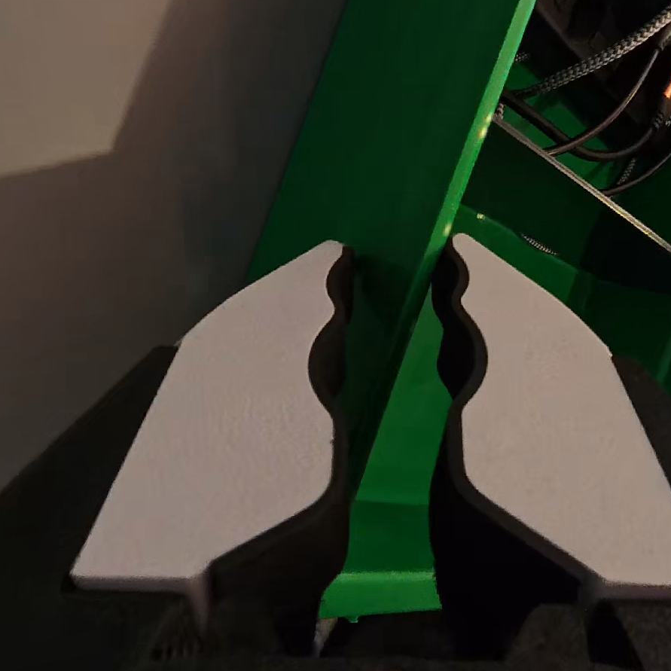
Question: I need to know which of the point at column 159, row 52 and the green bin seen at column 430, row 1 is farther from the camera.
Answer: The point at column 159, row 52

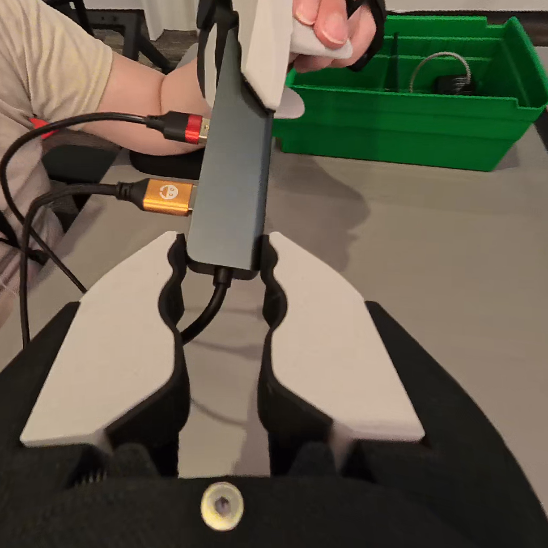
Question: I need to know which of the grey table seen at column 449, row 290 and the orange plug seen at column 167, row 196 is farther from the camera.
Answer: The grey table

